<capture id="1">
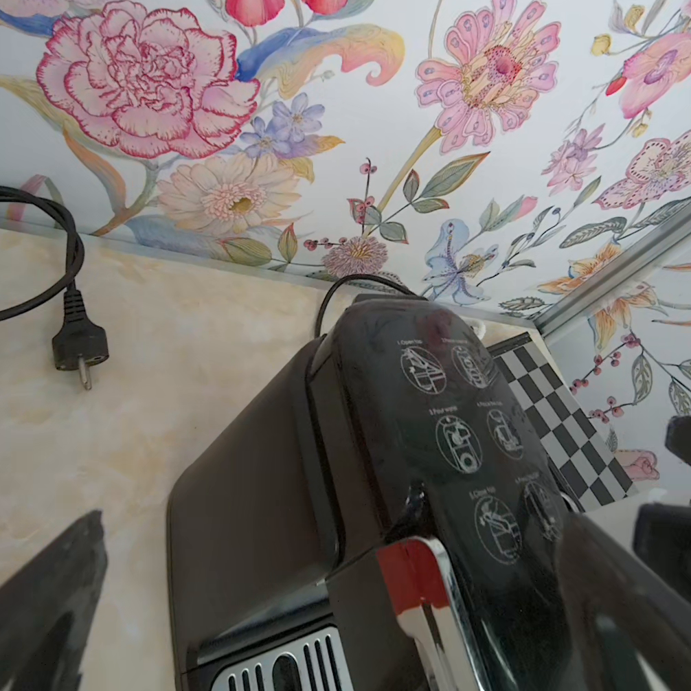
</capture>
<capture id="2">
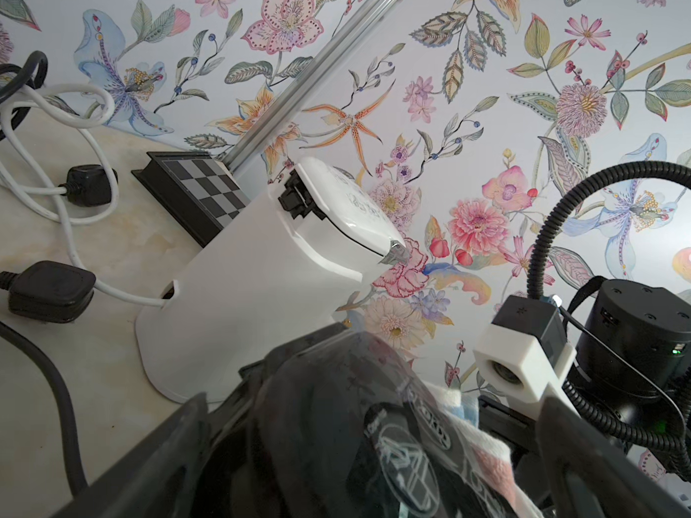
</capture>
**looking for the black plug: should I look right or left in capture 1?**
left

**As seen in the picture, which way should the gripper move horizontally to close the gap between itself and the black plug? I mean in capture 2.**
left

